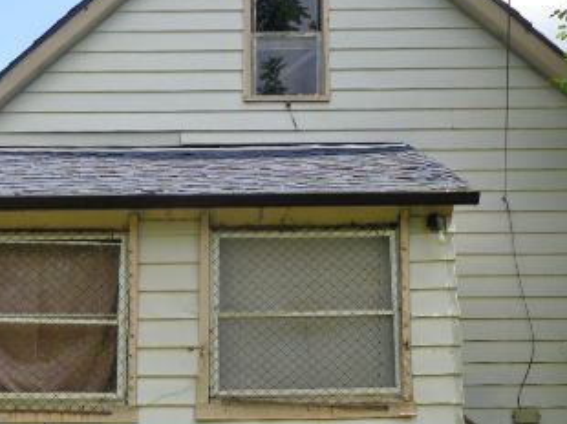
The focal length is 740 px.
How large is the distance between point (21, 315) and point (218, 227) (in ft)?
5.43

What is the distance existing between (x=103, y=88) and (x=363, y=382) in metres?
4.03

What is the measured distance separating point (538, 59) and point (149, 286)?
183 inches

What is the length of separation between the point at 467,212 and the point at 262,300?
2.65 metres

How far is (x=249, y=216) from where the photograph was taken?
5708 mm

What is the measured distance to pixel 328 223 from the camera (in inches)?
227

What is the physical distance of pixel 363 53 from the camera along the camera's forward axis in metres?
7.75

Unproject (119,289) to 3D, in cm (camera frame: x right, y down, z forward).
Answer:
(-124, 59, 551)

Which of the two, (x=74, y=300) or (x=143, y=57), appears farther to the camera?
(x=143, y=57)

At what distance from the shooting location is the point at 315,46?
25.9 feet

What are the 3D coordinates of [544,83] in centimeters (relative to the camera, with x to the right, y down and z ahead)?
(257, -125, 781)

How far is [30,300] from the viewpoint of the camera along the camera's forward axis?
5.51m

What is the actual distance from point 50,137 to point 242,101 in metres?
1.95

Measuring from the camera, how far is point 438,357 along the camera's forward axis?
215 inches

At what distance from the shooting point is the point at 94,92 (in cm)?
749

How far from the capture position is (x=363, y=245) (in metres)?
5.79

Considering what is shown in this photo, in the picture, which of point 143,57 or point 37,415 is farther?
point 143,57

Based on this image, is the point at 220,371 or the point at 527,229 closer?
the point at 220,371

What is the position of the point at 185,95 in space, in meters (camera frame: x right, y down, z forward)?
(-0.99, -1.15, 7.55)

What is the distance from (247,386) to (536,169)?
12.6 feet

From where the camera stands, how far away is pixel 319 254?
5.78m
